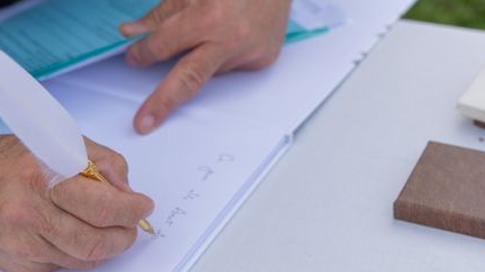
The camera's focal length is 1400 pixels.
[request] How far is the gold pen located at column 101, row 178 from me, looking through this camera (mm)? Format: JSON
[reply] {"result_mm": 983}
